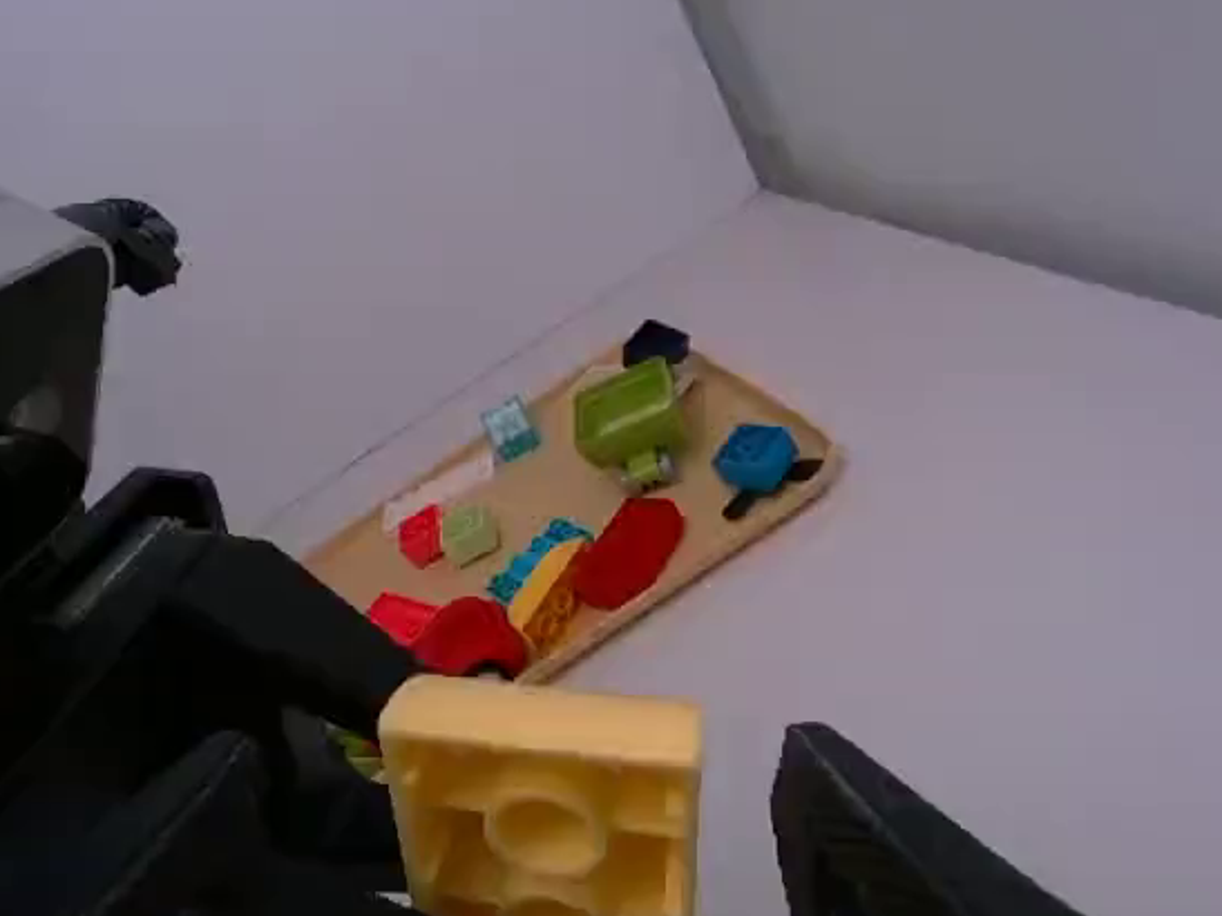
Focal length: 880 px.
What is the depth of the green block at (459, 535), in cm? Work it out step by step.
Actual size ≈ 3.7 cm
Opposite edges: (440, 543), (494, 522)
Apparent size = √((494 − 440)² + (543 − 522)²) = 58 px
Depth = focal length × actual size ÷ apparent size = 880 × 3.7 ÷ 58 = 56.1 cm
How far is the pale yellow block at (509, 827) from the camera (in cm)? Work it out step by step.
Actual size ≈ 3.1 cm
Opposite edges: (398, 823), (695, 836)
Apparent size = √((695 − 398)² + (836 − 823)²) = 297 px
Depth = focal length × actual size ÷ apparent size = 880 × 3.1 ÷ 297 = 9.2 cm
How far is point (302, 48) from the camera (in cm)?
66.4
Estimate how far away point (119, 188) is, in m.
0.672
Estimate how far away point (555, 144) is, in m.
0.738
